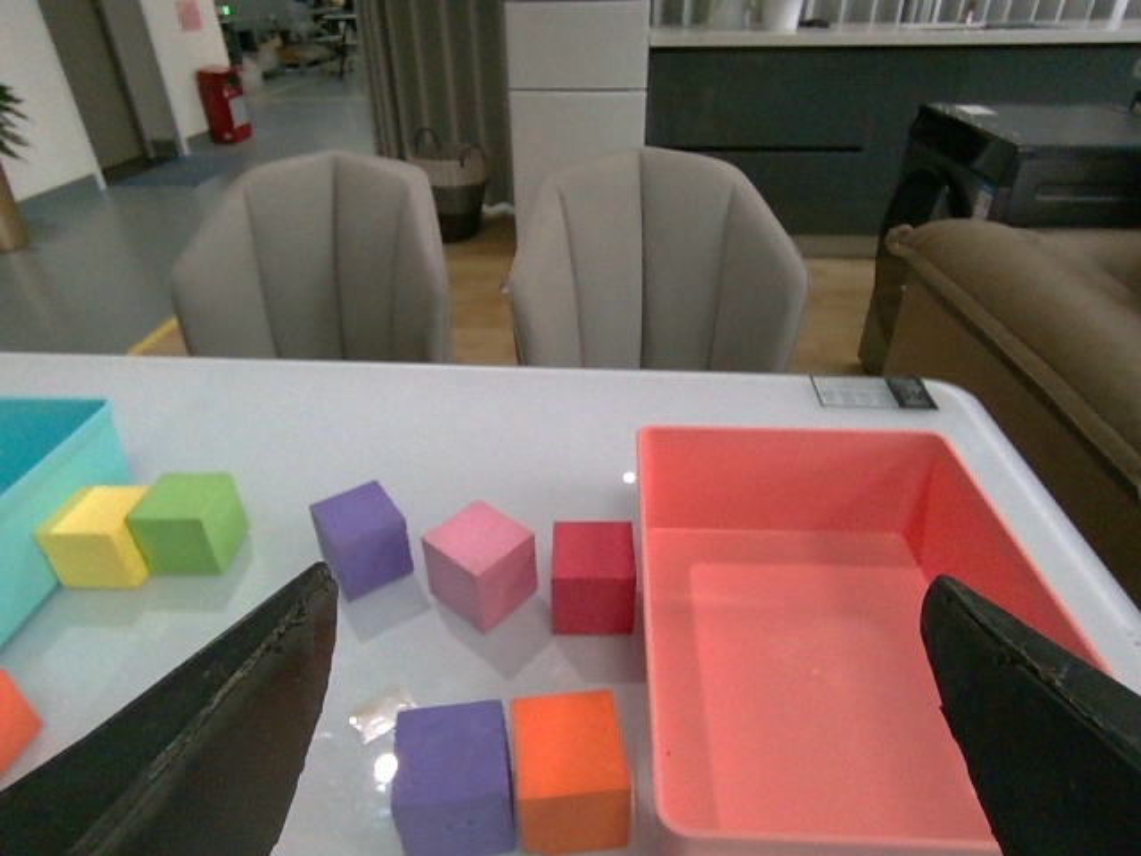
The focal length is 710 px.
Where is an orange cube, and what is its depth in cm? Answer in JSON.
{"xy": [573, 774], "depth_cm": 37.4}
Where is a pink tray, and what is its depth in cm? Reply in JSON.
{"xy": [794, 544], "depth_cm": 61.6}
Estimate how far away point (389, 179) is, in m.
1.073
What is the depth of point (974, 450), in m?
0.751
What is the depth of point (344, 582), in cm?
56.3
